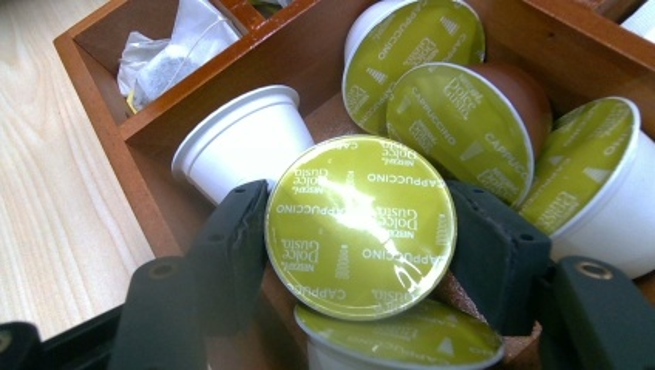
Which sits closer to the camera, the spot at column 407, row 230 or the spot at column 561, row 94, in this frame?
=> spot at column 407, row 230
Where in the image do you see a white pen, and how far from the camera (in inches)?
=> not visible
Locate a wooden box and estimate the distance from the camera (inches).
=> column 201, row 80, 4 in
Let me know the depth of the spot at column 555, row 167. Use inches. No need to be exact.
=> 3
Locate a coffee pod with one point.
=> column 359, row 227
